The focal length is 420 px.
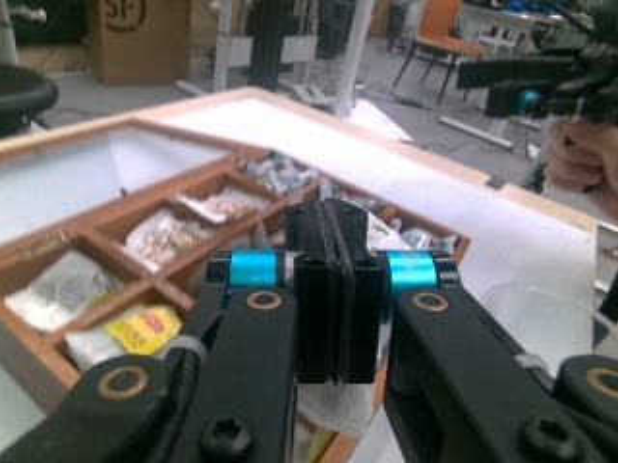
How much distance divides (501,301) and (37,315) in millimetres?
225

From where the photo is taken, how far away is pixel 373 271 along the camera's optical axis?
0.084 metres

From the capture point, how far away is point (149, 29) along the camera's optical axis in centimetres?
227.5

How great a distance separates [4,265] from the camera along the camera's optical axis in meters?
0.207

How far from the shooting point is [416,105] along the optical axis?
10.291ft

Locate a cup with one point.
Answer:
[555,319]

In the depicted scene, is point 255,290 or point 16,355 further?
point 16,355

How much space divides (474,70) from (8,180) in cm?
41.1

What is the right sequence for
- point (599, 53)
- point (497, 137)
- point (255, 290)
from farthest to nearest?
point (497, 137), point (599, 53), point (255, 290)

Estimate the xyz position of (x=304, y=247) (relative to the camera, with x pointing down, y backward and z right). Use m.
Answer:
(0.004, -0.093, -0.001)

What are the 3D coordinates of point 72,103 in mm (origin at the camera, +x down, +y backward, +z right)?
(-638, -2008, -1174)

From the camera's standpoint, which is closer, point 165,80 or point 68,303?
point 68,303

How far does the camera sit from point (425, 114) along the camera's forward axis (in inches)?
117.56

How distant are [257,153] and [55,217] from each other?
0.578 feet

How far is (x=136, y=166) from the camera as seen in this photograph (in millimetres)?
409

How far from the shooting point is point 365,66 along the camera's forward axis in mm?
3667

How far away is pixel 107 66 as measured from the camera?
7.346ft
